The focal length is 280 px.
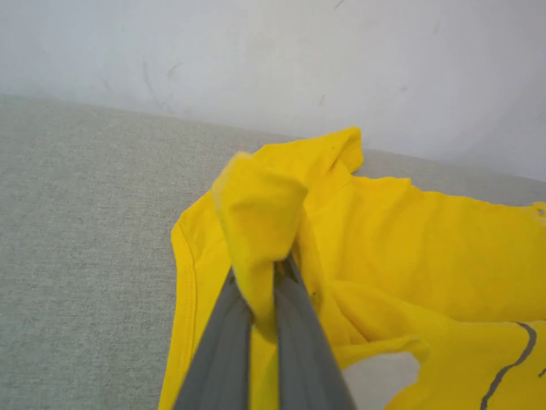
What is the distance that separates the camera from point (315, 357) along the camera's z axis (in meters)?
0.06

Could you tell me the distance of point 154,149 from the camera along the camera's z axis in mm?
268

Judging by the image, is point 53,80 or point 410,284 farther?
point 53,80

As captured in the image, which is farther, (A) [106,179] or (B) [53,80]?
(B) [53,80]

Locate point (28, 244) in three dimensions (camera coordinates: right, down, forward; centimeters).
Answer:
(-15.7, 2.5, 17.5)

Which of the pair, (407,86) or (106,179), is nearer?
(106,179)

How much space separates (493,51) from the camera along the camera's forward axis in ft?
1.34

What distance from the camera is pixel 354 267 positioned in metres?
0.21

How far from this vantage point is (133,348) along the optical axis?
151 mm

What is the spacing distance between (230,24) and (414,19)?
9.89 inches

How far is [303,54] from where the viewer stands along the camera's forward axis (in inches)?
15.68

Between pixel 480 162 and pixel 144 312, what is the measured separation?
702mm

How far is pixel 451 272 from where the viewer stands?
23.5cm

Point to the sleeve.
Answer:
(259, 228)

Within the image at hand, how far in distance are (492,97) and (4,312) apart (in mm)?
676

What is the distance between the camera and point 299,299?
7.2 centimetres

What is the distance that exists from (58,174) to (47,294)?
0.346 ft

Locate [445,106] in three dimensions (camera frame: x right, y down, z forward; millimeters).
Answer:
(305, -175, 482)
